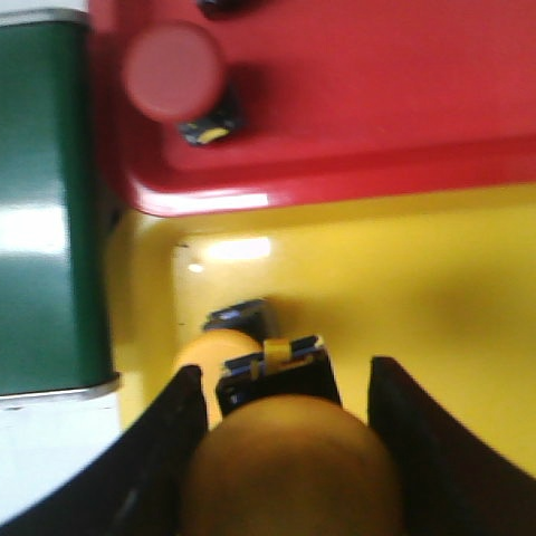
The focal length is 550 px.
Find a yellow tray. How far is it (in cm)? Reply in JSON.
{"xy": [488, 302], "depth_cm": 28.1}
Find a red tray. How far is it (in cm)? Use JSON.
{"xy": [432, 89], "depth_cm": 27.0}
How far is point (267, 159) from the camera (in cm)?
27.5
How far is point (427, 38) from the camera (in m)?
0.27
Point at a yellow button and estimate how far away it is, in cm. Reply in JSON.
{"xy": [293, 469], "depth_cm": 8.6}
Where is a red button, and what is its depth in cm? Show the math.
Pixel: (171, 68)
Edges: (122, 72), (226, 72)
Size in pixels = 226 − 122 = 104 px
Real size ≈ 4.0 cm
Depth = focal length × real size ÷ size in pixels = 550 × 4.0 ÷ 104 = 21.2 cm
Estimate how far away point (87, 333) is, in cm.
22.7
